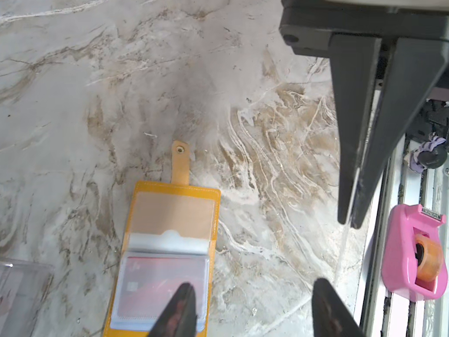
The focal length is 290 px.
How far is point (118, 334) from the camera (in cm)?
29.9
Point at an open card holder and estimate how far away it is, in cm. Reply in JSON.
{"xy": [174, 216], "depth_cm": 34.9}
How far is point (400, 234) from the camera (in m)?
0.358
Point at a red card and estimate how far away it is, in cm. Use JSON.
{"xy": [157, 283], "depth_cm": 31.6}
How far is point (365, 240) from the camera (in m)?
0.375
